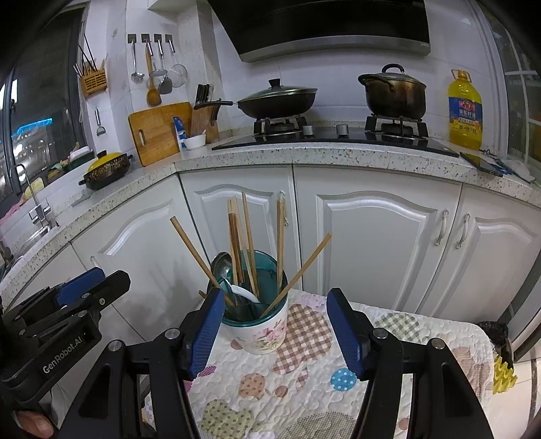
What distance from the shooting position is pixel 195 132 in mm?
936

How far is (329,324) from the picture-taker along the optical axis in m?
0.352

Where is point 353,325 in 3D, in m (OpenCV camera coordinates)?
(0.037, 0.039, 0.085)

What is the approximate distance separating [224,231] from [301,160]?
1.420 feet

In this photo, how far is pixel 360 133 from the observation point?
57.0cm

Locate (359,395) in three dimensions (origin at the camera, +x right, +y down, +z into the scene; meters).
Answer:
(0.131, 0.235, 0.229)

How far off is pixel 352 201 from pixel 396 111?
35.4cm

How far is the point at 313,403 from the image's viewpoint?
23.4 cm

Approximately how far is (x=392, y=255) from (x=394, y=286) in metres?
0.131

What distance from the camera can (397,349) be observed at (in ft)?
0.214

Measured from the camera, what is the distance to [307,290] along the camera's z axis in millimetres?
768

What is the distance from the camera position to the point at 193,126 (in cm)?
92.5

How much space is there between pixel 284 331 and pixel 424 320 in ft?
0.899

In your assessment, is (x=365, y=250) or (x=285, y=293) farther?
(x=365, y=250)

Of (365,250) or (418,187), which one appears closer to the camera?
(418,187)

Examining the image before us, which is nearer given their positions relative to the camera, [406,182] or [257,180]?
[406,182]

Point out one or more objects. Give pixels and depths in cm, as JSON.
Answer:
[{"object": "cutting board", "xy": [158, 131], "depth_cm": 81.8}, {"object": "white floral utensil holder", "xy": [267, 333], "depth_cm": 27.4}, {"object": "metal spoon", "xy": [221, 266], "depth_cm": 31.7}, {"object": "quilted patchwork cloth", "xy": [304, 381], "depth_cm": 26.9}, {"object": "speckled counter", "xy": [304, 154], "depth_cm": 45.8}, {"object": "wok", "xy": [277, 99], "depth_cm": 60.4}]

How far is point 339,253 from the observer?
1.990 feet
